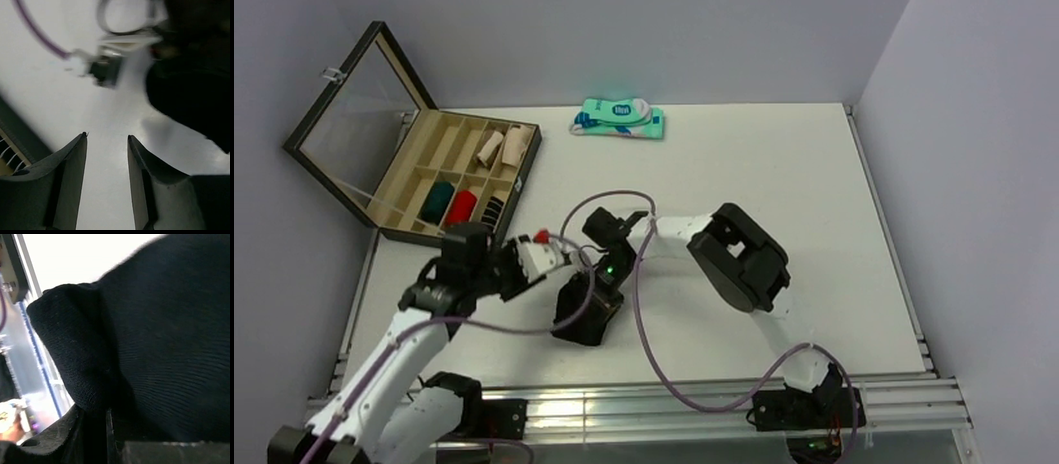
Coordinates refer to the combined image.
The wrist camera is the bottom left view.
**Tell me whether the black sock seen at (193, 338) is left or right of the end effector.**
Right, as far as I can tell.

